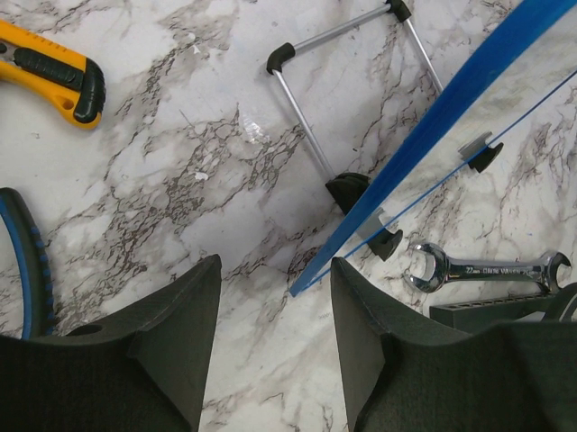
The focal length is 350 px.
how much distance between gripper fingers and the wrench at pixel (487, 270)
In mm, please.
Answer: 257 mm
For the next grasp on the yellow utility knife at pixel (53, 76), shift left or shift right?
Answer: left
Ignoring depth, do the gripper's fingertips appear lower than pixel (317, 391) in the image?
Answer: no
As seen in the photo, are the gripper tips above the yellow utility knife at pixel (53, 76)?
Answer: no
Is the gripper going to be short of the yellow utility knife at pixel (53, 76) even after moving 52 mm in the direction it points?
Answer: yes
